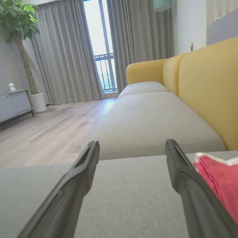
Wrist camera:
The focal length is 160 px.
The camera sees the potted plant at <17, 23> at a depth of 2.84 meters.
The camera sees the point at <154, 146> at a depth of 0.56 meters.
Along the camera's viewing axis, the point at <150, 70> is 2.65 meters out.
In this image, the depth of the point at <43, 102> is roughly 3.31 meters.
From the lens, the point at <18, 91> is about 2.69 meters away.
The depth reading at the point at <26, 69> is 3.19 meters.
